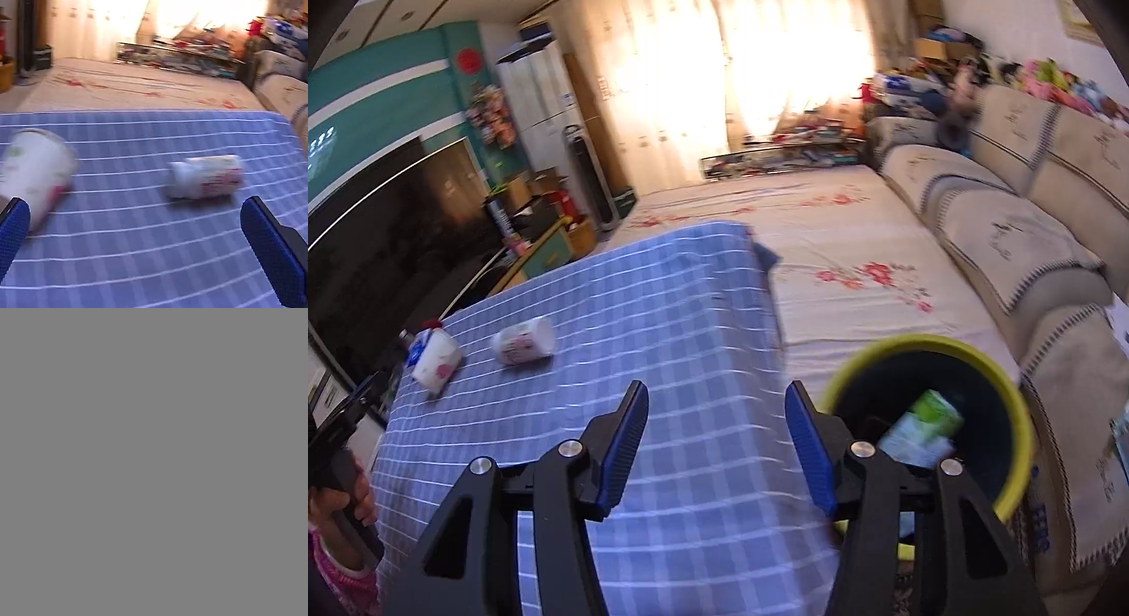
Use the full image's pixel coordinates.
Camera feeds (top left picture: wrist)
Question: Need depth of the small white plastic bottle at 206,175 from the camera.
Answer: around 25.8 cm

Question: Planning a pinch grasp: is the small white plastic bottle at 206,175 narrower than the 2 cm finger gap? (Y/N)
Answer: N

